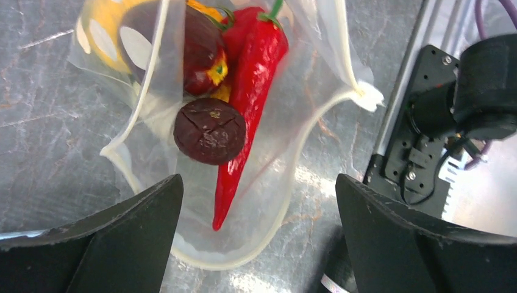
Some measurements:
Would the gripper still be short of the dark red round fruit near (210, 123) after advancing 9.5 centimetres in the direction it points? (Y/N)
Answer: N.
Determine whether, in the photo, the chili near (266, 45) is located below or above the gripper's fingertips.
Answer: In the photo, the chili near (266, 45) is above the gripper's fingertips.
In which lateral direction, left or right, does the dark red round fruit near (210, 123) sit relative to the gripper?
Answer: Measured against the claw, the dark red round fruit near (210, 123) lies left.
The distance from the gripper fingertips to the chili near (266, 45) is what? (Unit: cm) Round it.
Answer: The chili near (266, 45) lies roughly 10 centimetres from the fingertips.
